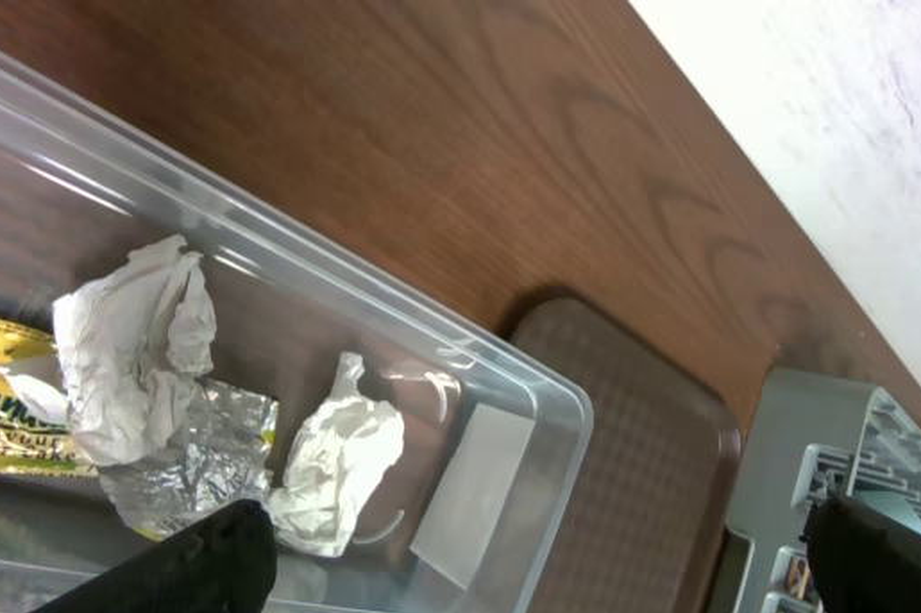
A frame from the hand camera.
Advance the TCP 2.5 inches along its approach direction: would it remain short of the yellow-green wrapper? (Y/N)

Y

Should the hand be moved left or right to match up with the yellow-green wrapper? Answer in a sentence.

In the photo, the yellow-green wrapper is found to the left of the gripper.

